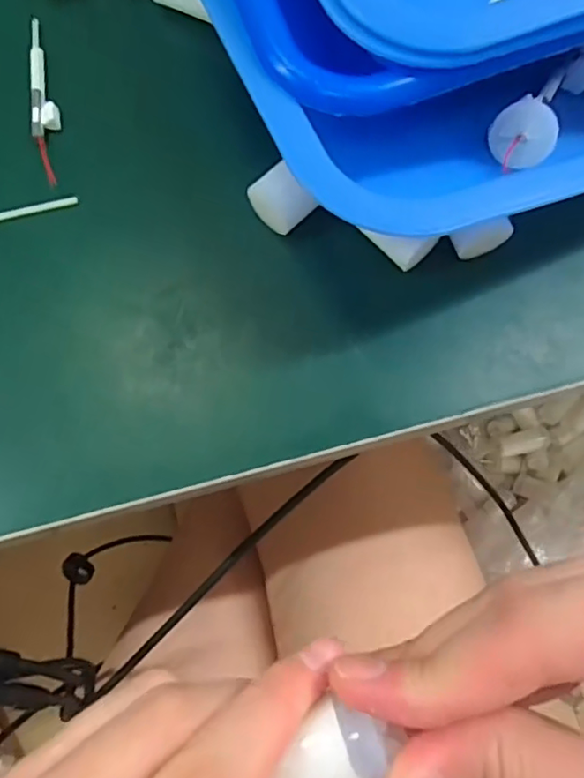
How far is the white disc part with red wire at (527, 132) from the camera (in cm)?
19.6
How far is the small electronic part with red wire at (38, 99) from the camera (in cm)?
23.7
